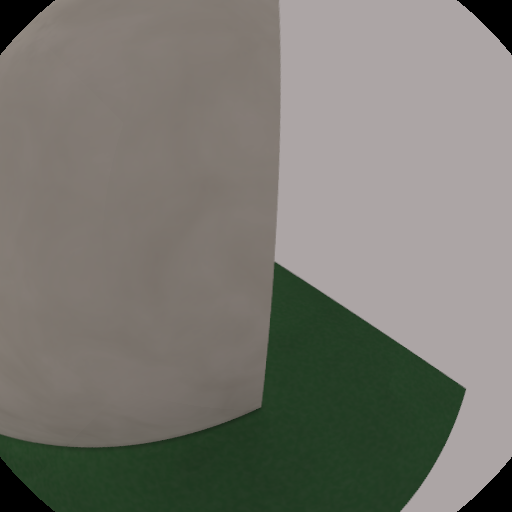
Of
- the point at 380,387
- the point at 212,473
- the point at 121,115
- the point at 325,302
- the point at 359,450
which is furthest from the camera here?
the point at 325,302

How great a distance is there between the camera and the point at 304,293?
2.576 m

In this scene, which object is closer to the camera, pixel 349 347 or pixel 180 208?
pixel 180 208

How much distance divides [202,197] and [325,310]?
84.77 inches

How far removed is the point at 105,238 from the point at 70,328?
33.3 centimetres

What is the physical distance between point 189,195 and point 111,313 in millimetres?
411

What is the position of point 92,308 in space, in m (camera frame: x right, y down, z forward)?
(-0.471, 0.151, 0.413)

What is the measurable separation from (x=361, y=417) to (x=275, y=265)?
2688 mm

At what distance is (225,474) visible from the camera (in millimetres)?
625

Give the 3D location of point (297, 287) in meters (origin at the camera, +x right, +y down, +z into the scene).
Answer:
(0.590, 0.448, 2.722)

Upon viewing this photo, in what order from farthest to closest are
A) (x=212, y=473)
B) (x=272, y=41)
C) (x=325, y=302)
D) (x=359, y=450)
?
(x=325, y=302)
(x=359, y=450)
(x=212, y=473)
(x=272, y=41)

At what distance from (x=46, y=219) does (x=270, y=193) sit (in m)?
0.648

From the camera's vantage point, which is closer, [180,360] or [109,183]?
[109,183]

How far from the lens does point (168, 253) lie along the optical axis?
0.490 meters

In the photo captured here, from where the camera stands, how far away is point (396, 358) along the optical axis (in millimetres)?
1401

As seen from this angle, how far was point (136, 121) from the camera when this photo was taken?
1.072 feet

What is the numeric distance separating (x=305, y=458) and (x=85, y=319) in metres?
1.388

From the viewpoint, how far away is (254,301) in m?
0.704

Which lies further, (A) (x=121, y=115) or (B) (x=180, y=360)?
(B) (x=180, y=360)

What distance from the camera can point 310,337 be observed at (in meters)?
1.811

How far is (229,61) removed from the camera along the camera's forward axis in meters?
0.355

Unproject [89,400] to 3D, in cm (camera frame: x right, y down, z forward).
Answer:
(-72.8, 63.2, 46.2)

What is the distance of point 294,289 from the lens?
2.672 m
